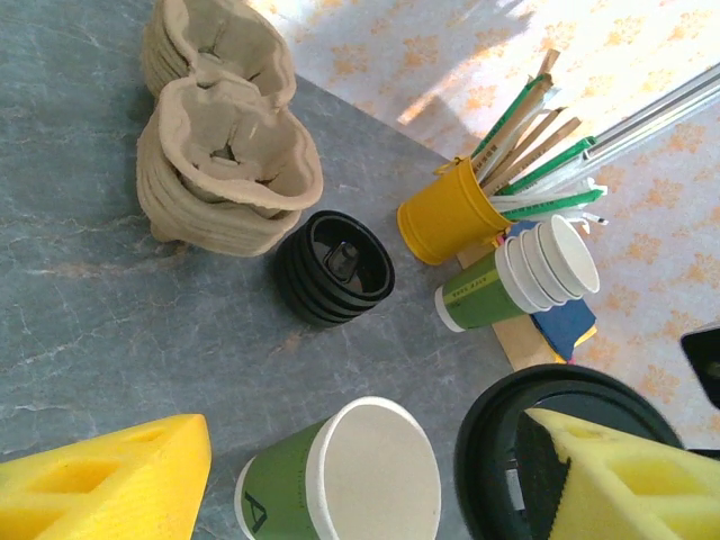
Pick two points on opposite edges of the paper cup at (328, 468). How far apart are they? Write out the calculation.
Actual size ≈ 12.1 cm
Edge pixels: (244, 468), (437, 468)
Size in the image = 437 - 244 = 193 px
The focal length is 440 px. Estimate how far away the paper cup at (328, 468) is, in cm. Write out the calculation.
Distance = focal length * actual size / size in the image = 440 * 12.1 / 193 = 27.6 cm
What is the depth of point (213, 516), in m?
0.271
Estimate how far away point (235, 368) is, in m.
0.323
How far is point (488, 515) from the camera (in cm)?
15.7
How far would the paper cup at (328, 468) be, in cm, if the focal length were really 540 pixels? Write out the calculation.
Distance = focal length * actual size / size in the image = 540 * 12.1 / 193 = 33.9 cm
